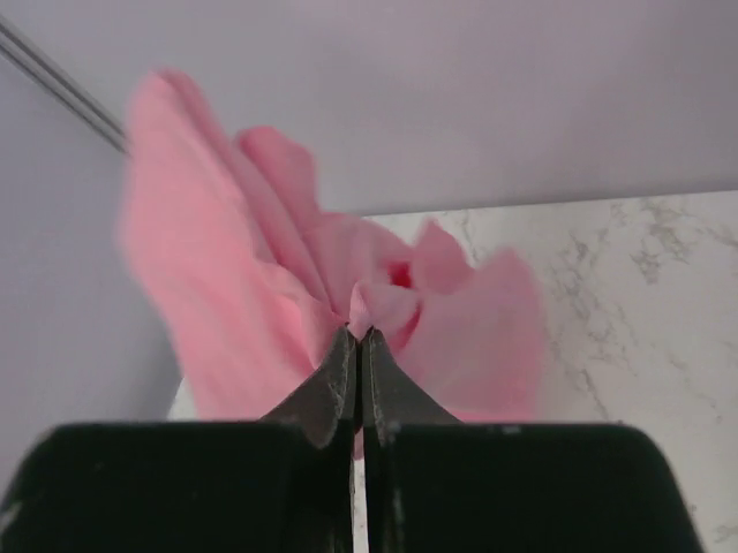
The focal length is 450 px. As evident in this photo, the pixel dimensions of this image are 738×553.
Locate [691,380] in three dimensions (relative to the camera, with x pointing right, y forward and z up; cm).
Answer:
(36.4, 50.0, -11.6)

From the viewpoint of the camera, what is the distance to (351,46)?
21.10 inches

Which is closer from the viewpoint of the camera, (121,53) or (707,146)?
(707,146)

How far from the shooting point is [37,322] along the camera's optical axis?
657 millimetres

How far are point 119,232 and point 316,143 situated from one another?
37.9 cm

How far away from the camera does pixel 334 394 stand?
0.09 meters

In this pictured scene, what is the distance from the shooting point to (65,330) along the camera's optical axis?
691 mm

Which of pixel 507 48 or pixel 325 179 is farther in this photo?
pixel 325 179

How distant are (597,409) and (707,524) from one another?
0.14 meters

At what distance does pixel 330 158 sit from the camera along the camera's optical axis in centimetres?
71.9

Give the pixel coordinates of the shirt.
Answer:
[288,300]

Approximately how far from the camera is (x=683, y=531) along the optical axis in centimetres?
2.9

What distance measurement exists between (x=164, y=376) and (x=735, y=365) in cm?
86.5

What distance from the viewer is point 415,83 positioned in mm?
562

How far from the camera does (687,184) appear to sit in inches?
23.65

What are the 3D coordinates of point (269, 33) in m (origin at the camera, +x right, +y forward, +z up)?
(-0.119, 0.545, 0.297)

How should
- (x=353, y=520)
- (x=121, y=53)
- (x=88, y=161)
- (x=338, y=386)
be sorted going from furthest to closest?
1. (x=88, y=161)
2. (x=121, y=53)
3. (x=338, y=386)
4. (x=353, y=520)

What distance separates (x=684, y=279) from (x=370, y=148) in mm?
454
